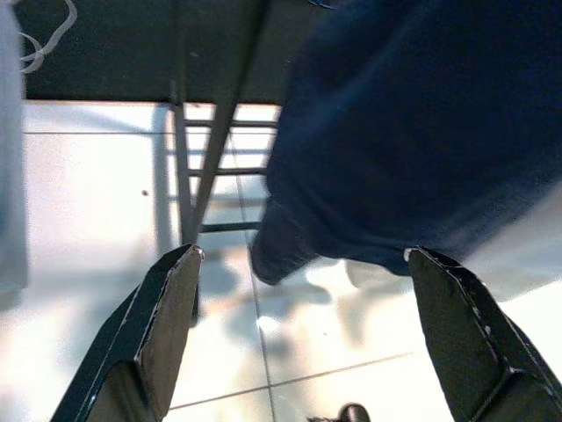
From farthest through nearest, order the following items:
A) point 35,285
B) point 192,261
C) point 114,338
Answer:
point 35,285 > point 192,261 > point 114,338

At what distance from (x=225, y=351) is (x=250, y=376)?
0.215 ft

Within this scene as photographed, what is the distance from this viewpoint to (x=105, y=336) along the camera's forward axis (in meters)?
0.069

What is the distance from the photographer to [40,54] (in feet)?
2.650

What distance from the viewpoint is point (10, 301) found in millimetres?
599

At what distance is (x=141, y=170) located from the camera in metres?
0.758

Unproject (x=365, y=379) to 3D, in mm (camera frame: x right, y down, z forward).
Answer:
(164, 338, 712)

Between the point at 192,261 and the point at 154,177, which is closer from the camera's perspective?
the point at 192,261

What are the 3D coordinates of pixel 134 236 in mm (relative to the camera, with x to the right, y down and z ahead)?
(-292, 52, 698)

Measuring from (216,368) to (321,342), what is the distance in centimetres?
21.2

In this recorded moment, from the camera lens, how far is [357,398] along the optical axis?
69.5cm

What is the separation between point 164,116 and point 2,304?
485 mm

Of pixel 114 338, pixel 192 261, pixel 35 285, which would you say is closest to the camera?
pixel 114 338

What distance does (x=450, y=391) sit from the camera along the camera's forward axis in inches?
3.30

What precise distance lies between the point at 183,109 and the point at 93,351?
0.740 m

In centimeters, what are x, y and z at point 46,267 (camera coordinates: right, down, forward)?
(-42.6, 10.3, 63.7)

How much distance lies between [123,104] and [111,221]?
28.6 cm

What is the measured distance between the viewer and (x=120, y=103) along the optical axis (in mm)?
805

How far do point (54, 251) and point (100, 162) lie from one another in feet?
0.654

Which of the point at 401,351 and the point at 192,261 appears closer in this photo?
the point at 192,261

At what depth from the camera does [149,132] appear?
79.9 cm

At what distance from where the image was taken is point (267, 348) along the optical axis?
26.87 inches
